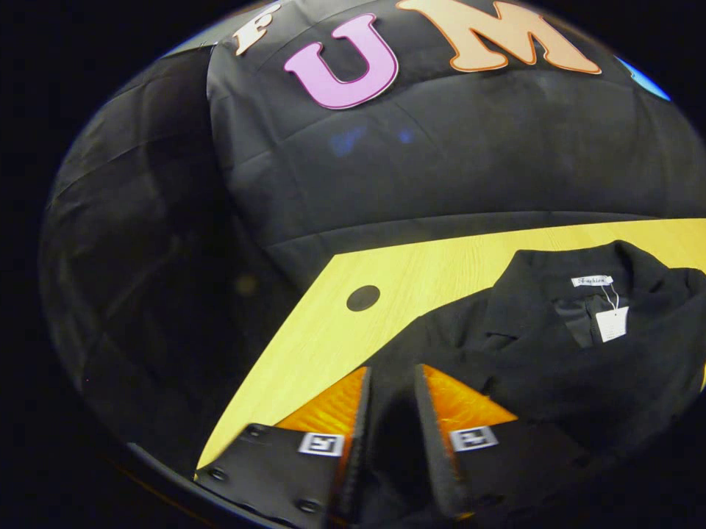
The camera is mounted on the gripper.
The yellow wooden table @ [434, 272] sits 32.3 cm from the camera.
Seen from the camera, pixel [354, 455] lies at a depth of 5.4 cm.
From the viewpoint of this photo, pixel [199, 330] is 58.5 cm away.
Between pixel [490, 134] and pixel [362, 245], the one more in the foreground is pixel [490, 134].
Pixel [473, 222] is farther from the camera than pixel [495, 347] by 32.1 cm.
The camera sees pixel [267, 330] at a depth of 80.4 cm.
